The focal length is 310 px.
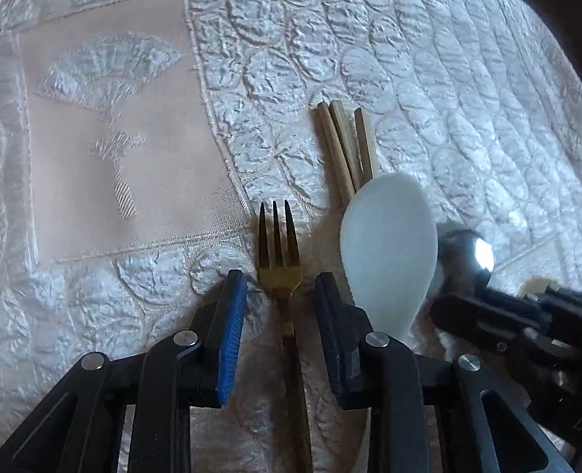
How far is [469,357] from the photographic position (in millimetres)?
71

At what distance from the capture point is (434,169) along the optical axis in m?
0.16

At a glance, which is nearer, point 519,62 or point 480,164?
point 480,164

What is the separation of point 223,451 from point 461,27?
30.6 centimetres

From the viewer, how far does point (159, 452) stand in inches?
1.78

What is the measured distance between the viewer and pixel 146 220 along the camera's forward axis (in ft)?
0.40

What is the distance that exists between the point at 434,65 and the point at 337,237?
0.15 m

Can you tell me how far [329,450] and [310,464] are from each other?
10mm

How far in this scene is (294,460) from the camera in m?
0.10

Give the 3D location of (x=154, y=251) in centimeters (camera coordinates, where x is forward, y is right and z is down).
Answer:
(11.8, -5.5, 0.7)

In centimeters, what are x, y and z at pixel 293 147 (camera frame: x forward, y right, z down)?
(14.3, 0.1, -4.2)

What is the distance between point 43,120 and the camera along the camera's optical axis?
11.2 cm

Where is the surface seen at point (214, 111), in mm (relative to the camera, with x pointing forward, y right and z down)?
(138, -37, -60)

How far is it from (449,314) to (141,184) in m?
0.15

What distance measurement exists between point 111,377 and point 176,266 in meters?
0.06

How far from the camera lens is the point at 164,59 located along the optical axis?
128mm

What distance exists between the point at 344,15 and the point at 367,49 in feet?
0.08

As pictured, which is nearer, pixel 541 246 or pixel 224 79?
pixel 224 79

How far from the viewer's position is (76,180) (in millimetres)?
116

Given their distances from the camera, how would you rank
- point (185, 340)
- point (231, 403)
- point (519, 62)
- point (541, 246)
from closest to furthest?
point (185, 340) → point (231, 403) → point (541, 246) → point (519, 62)

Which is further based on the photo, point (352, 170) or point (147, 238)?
point (352, 170)

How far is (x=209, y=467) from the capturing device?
3.86 inches

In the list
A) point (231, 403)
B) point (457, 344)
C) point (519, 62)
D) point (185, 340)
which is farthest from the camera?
point (519, 62)
